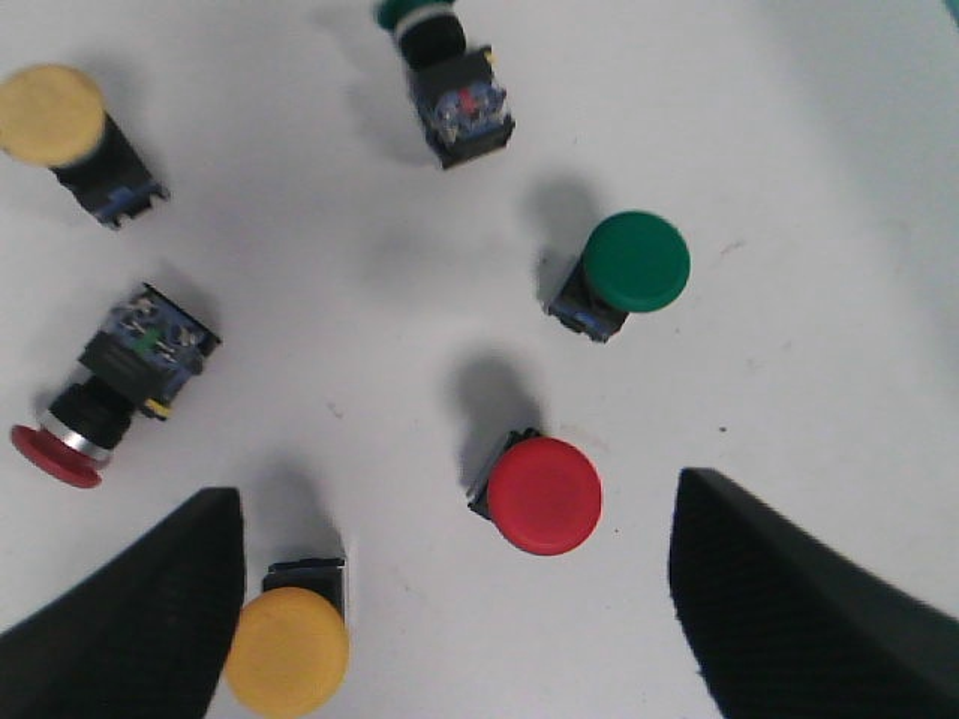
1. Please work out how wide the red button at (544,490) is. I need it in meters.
0.039 metres
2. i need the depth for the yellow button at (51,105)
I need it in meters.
0.252 metres
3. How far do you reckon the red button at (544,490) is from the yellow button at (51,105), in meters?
0.212 metres
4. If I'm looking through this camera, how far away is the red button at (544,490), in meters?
0.248 metres
